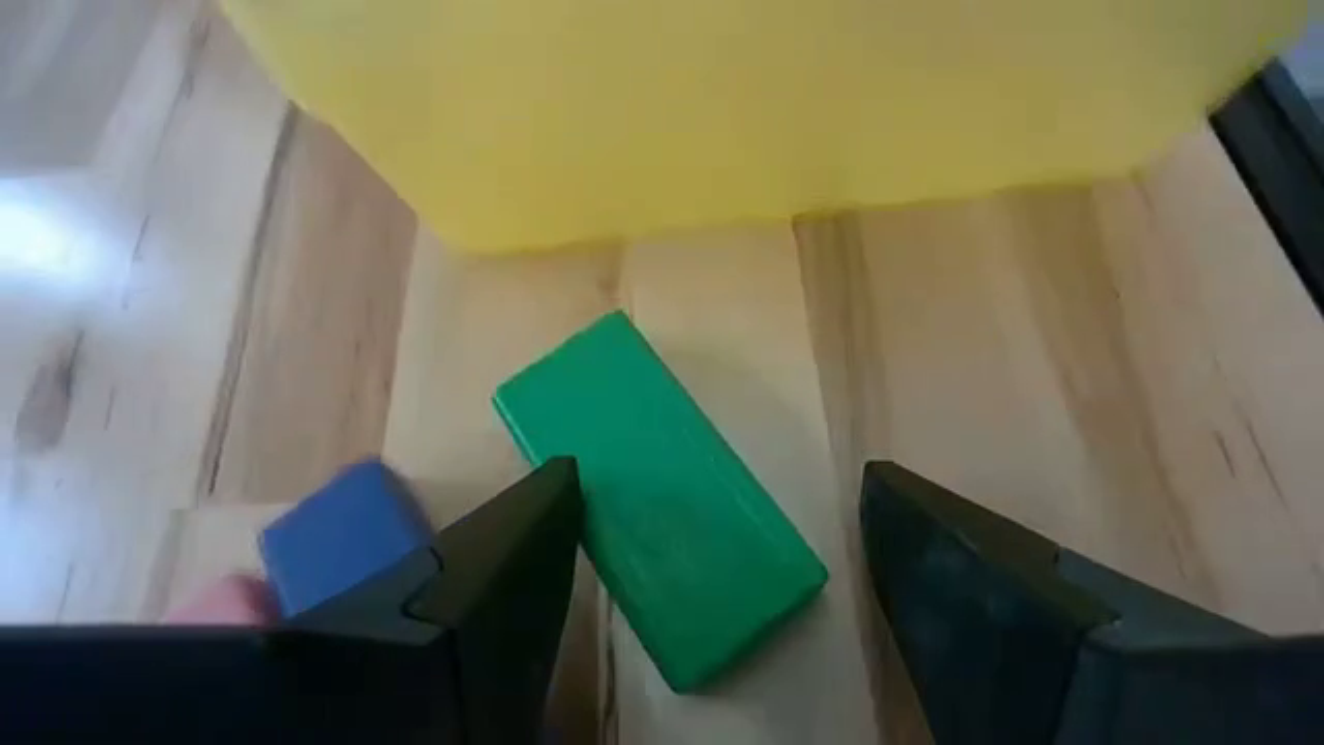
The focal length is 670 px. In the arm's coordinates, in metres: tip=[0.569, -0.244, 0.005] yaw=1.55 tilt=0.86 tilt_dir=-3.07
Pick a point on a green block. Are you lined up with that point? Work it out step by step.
Green block: pixel (663, 526)
Going straight down, the gripper lands at: (728, 495)
Error right in the image: about -0.010 m
Error up in the image: about -0.006 m
Image right, in the arm's axes = (cos(yaw), sin(yaw)) = (cos(1.55), sin(1.55)) = (0.021, 1.000)
Image up, in the arm's axes = (-sin(yaw), cos(yaw)) = (-1.000, 0.021)
Move = error right * image right + error up * image up = -0.010 * (0.021, 1.000) + (-0.006) * (-1.000, 0.021) = (0.006, -0.010) m
Goal = tip + move = (0.569, -0.244) + (0.006, -0.010) = (0.575, -0.254) m
Distance to move = sqrt(0.006^2 + (-0.010)^2) = 0.012 m
Lined up (within 0.02 m)? 0.012 < 0.02, so yes
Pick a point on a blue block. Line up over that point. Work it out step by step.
Blue block: pixel (342, 543)
Going straight down, the gripper lands at: (728, 495)
Error right in the image: about -0.062 m
Error up in the image: about -0.007 m
Image right, in the arm's axes = (cos(yaw), sin(yaw)) = (cos(1.55), sin(1.55)) = (0.021, 1.000)
Image up, in the arm's axes = (-sin(yaw), cos(yaw)) = (-1.000, 0.021)
Move = error right * image right + error up * image up = -0.062 * (0.021, 1.000) + (-0.007) * (-1.000, 0.021) = (0.006, -0.062) m
Goal = tip + move = (0.569, -0.244) + (0.006, -0.062) = (0.575, -0.306) m
Distance to move = sqrt(0.006^2 + (-0.062)^2) = 0.062 m
Already lined up (within 0.02 m)? 0.062 >= 0.02, so no
